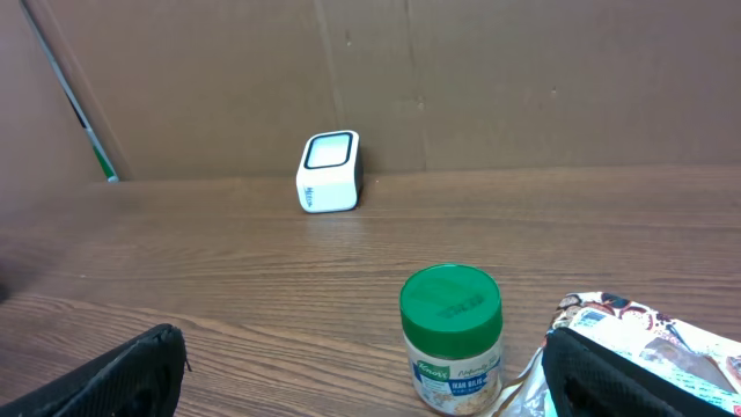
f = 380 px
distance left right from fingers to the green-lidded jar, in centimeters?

5.0 to the right

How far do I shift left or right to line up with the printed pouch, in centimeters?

18.6 to the right

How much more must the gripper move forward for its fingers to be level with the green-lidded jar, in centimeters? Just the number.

9.8

